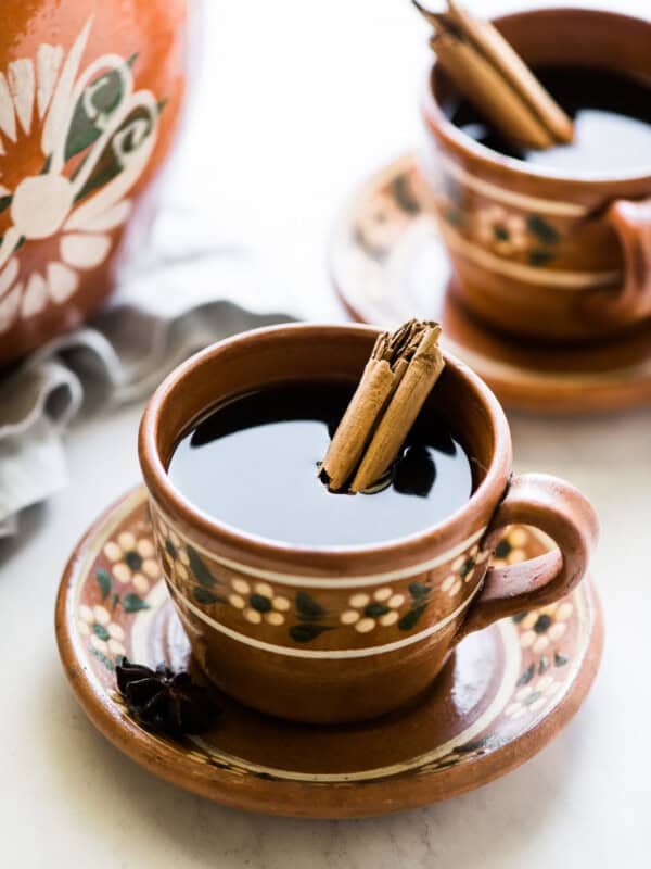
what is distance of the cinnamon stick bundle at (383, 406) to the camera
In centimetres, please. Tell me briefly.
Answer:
The cinnamon stick bundle at (383, 406) lies at roughly 53.2cm from the camera.
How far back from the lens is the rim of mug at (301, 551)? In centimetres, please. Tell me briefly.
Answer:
The rim of mug at (301, 551) appears at a camera distance of 47.7cm.
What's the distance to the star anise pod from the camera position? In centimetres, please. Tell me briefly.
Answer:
The camera is separated from the star anise pod by 51.9cm.
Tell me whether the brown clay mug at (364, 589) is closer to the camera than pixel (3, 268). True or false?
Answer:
true
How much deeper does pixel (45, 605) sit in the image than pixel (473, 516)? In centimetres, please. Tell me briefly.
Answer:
The depth of pixel (45, 605) exceeds that of pixel (473, 516) by 8.8cm.
